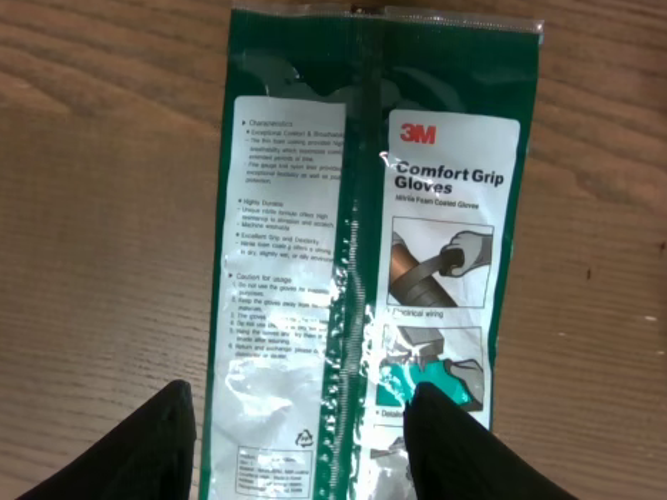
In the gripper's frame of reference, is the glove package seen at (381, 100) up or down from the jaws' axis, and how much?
Go 40 mm up.

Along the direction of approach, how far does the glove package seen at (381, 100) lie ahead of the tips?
Approximately 137 mm.

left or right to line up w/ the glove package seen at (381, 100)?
Hmm, right.

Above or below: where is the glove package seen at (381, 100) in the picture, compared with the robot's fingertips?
In the picture, the glove package seen at (381, 100) is above the robot's fingertips.

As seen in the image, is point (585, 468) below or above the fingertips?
Point (585, 468) appears below the fingertips in the image.

